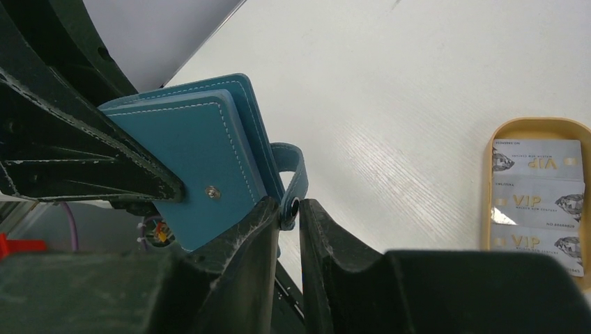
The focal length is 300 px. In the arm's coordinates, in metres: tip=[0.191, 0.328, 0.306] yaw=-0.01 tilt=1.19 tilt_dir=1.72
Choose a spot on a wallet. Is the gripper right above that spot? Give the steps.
Wallet: pixel (194, 121)
Spot straight below the gripper: (288, 202)
Error right in the picture: about -0.030 m
Error up in the picture: about 0.033 m
Picture right, in the arm's axes = (cos(yaw), sin(yaw)) = (cos(-0.01), sin(-0.01)) = (1.000, -0.010)
Picture up, in the arm's axes = (-sin(yaw), cos(yaw)) = (0.010, 1.000)
Move = error right * picture right + error up * picture up = -0.030 * (1.000, -0.010) + 0.033 * (0.010, 1.000) = (-0.030, 0.033) m
Goal = tip + move = (0.191, 0.328) + (-0.030, 0.033) = (0.161, 0.361) m
Distance to move = sqrt((-0.030)^2 + 0.033^2) = 0.045 m
Lined up (within 0.02 m)? 0.045 >= 0.02, so no
